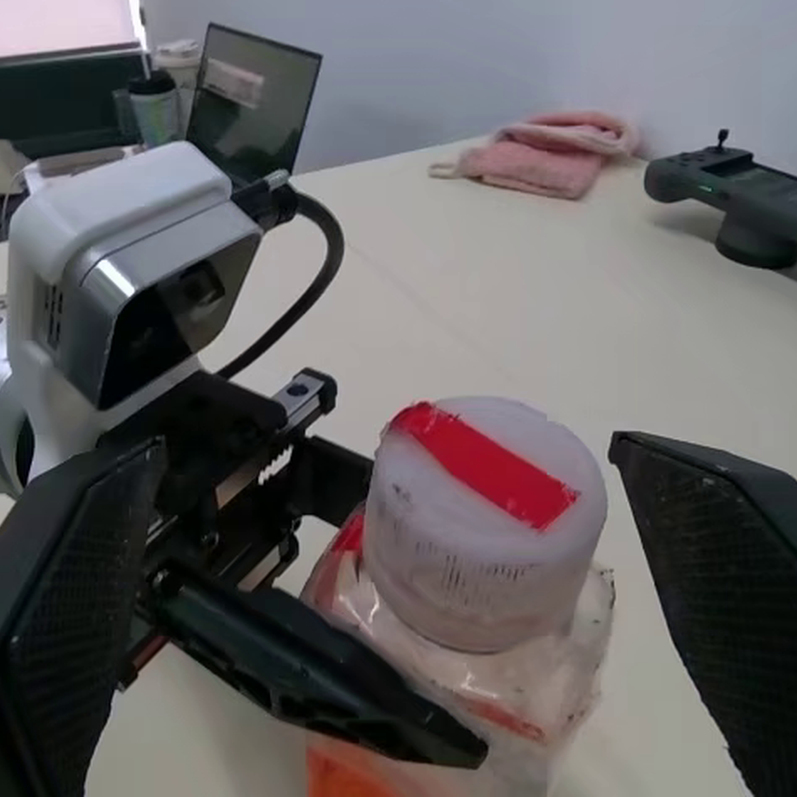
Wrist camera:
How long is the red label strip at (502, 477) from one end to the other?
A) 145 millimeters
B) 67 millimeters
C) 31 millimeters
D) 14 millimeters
C
